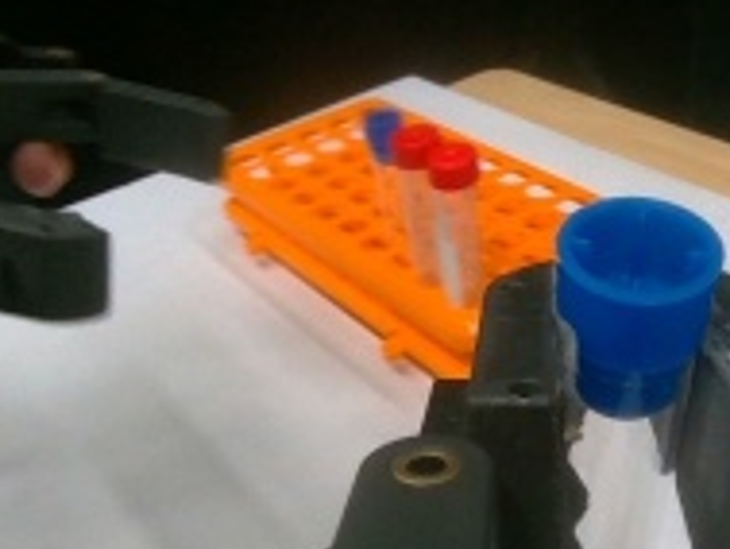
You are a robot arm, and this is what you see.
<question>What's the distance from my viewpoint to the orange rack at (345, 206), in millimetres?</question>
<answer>452 mm.</answer>
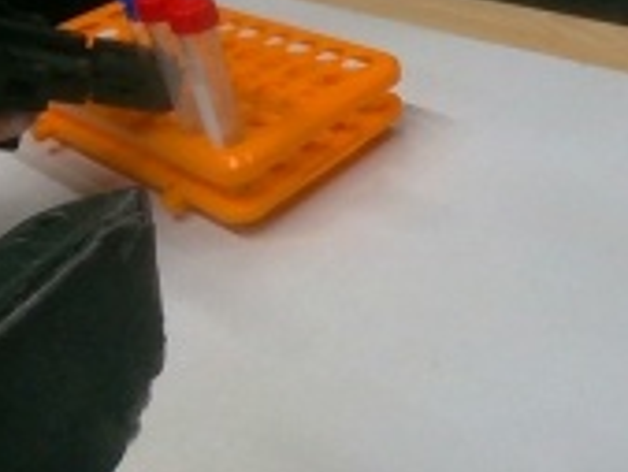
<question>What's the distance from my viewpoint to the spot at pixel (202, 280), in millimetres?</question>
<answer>394 mm.</answer>
